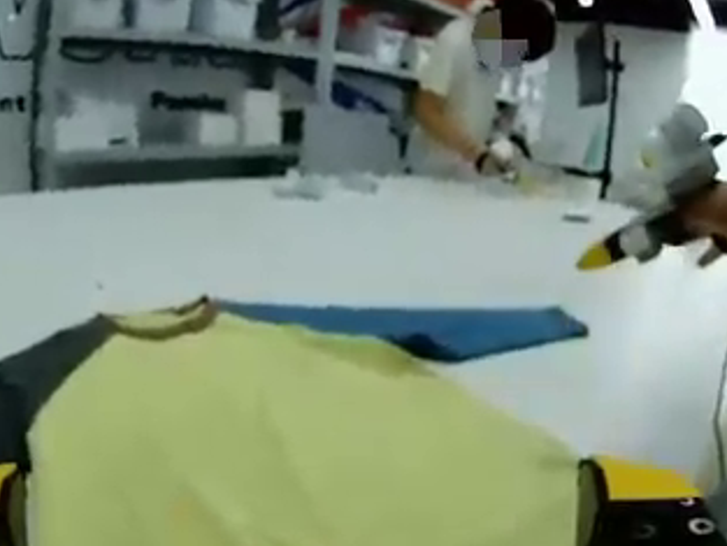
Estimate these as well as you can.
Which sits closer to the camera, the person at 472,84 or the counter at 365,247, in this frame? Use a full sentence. Out of the person at 472,84 and the counter at 365,247, closest to the camera is the counter.
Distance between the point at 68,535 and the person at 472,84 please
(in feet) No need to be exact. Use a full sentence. The 3D distance between the point at 68,535 and the person at 472,84 comes to 6ft.
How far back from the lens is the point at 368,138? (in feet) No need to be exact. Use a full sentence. Measured from the camera, the point at 368,138 is 6ft away.
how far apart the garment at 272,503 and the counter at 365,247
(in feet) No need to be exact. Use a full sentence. The actual distance between the garment at 272,503 and the counter at 365,247 is close to 2ft.
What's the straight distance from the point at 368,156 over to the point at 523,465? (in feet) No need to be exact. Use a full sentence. The distance from the point at 368,156 to the point at 523,465 is 5ft.
